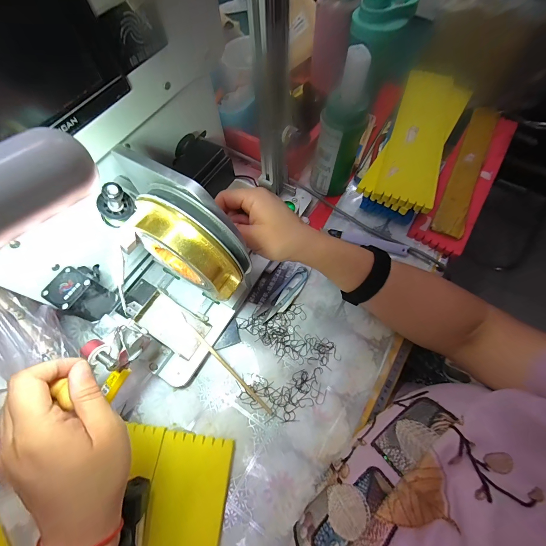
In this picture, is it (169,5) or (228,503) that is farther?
(228,503)

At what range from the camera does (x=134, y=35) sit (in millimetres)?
224

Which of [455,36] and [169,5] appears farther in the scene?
[455,36]

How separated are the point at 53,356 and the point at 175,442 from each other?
0.520ft

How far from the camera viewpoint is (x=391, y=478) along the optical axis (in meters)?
0.23

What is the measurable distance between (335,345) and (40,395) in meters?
0.30

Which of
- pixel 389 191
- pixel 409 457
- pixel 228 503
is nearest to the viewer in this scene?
pixel 409 457

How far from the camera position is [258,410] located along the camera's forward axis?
0.33 meters

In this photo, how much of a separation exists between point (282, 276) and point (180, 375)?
187mm

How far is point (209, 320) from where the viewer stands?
13.95 inches

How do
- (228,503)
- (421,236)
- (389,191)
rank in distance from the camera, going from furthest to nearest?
(421,236), (389,191), (228,503)

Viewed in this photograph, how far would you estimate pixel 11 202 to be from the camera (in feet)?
0.26

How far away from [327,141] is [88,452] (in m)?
0.42

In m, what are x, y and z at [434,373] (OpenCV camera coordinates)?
(0.272, 0.170, 0.451)

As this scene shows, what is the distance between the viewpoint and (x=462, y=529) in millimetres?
185

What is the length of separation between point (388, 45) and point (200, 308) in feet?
1.69

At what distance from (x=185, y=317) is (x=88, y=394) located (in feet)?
0.50

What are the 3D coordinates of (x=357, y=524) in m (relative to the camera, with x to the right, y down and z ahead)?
(0.070, 0.207, 0.220)

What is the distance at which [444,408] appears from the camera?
253 millimetres

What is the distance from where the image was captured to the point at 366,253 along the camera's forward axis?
1.000 feet

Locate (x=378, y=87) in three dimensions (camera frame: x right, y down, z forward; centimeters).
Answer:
(19.4, -34.1, 49.1)

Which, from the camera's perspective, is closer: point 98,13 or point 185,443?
point 98,13

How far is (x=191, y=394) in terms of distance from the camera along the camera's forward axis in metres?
0.34
